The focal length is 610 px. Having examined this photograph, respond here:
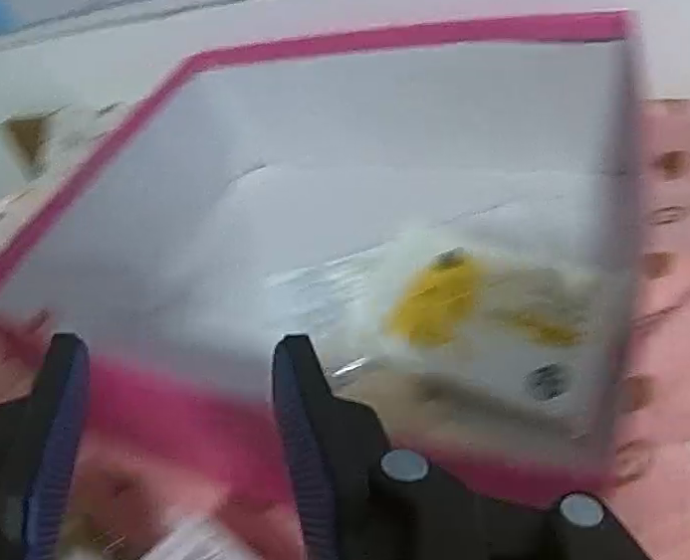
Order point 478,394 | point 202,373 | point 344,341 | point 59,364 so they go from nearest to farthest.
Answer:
point 59,364 < point 478,394 < point 344,341 < point 202,373

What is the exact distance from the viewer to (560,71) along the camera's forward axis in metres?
0.306

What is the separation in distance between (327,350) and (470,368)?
72 mm

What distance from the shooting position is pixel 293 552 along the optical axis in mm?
248

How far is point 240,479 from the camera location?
0.808ft

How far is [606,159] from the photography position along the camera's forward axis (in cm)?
33.6

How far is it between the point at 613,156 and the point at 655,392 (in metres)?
0.143

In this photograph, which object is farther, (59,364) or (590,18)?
(590,18)

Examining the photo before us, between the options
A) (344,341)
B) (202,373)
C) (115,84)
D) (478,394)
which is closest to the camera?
(478,394)

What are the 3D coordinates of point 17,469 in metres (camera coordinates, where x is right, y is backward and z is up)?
(-0.043, -0.073, -0.028)

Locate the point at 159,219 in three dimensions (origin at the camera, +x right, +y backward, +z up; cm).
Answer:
(-12.0, -38.6, 3.9)

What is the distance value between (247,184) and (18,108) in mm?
368

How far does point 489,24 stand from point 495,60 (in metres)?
0.022

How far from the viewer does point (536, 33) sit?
29.5 centimetres

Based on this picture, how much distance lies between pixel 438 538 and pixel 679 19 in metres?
0.326

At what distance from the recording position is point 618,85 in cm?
29.7

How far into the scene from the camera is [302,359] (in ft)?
0.369

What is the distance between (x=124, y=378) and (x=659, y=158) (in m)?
0.307

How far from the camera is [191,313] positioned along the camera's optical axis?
370 millimetres

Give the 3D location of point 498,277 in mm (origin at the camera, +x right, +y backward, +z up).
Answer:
(75, -291, 0)

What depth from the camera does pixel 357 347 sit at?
0.965 feet

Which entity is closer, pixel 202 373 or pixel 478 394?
pixel 478 394

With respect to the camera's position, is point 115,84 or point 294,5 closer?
point 294,5
